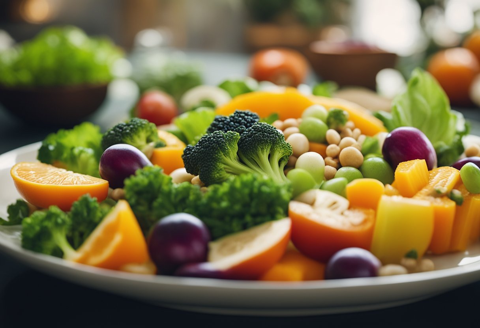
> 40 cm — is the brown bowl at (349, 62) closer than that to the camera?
no
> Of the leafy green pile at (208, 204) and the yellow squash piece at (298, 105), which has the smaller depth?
The nearer one is the leafy green pile.
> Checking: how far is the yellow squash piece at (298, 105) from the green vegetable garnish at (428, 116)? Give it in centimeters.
That's roughly 10.8 cm.
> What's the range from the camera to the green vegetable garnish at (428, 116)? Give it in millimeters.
The camera is 645 mm from the green vegetable garnish at (428, 116).
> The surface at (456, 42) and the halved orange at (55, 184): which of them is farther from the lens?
Looks like the surface at (456, 42).
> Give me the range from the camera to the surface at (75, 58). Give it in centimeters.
It's about 83.5 cm away.
